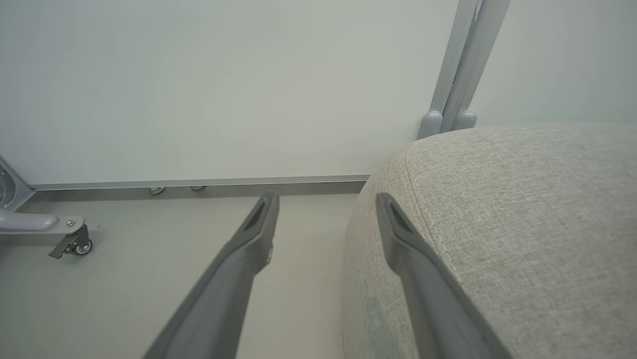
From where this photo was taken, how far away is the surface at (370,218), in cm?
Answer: 21.2 cm
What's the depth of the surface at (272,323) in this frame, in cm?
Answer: 40.3 cm
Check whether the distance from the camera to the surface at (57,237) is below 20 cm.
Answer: Nope
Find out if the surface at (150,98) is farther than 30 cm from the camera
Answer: Yep
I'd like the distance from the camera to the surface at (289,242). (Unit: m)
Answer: 0.522 m
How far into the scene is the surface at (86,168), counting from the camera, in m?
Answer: 0.534 m
